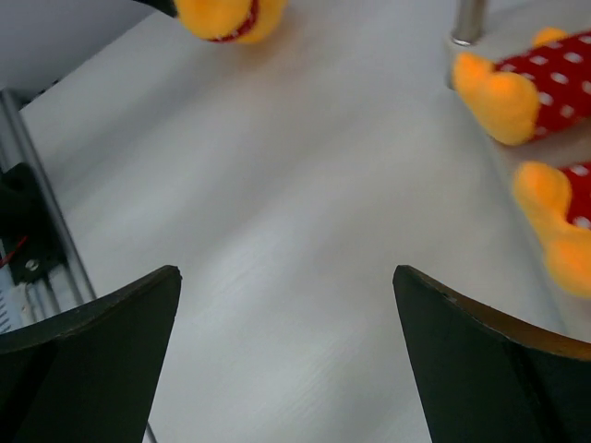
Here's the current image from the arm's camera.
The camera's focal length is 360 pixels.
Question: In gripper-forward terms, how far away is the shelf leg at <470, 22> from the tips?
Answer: 27.5 cm

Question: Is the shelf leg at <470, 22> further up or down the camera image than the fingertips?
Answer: up

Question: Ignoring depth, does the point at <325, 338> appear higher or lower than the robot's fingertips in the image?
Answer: lower

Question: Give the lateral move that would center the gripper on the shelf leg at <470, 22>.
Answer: right by 16.7 cm

